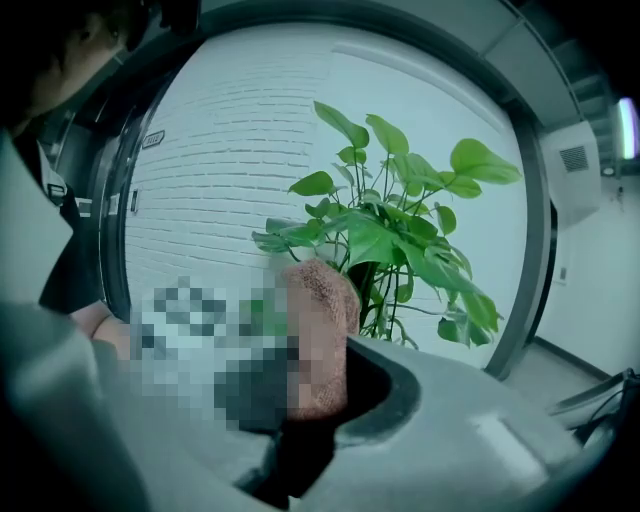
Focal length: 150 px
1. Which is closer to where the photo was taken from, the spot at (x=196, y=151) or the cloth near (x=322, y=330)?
The cloth near (x=322, y=330)
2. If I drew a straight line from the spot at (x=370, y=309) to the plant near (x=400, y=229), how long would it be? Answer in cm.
~25 cm
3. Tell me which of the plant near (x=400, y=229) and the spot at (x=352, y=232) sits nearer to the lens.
The spot at (x=352, y=232)
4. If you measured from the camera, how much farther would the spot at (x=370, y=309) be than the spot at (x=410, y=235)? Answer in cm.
~18 cm
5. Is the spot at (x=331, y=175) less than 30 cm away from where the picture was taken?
Nope
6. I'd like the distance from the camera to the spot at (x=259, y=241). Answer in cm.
~39 cm
